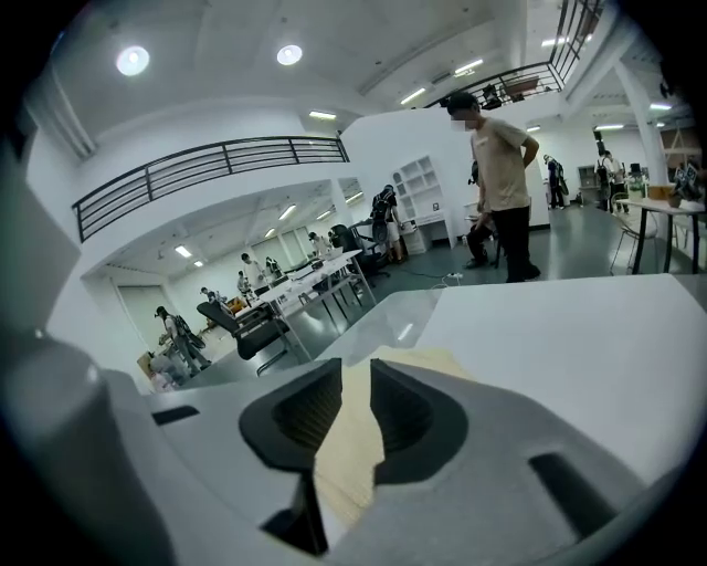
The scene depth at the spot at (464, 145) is 2.32 m.
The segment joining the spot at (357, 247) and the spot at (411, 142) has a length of 2.68 m.
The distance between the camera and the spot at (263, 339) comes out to 1.33 m.
